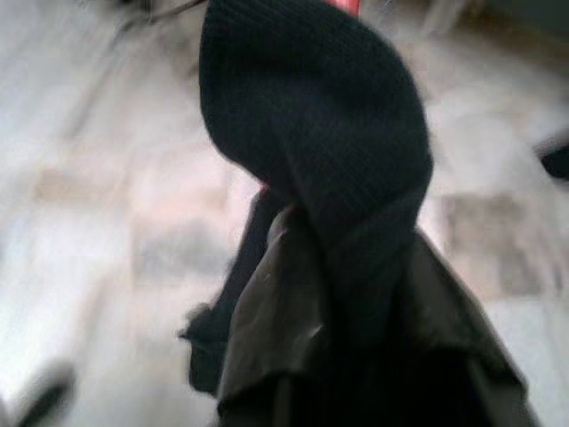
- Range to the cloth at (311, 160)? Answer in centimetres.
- Roughly 6.2 cm.
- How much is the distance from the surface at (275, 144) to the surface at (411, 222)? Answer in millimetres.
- The distance is about 29 mm.
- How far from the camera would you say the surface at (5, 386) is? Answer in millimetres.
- That's 663 mm.
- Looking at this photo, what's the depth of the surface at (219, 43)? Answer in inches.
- Maybe 2.6 in.
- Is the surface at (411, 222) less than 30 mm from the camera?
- No.
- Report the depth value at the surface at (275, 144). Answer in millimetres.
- About 69 mm from the camera.
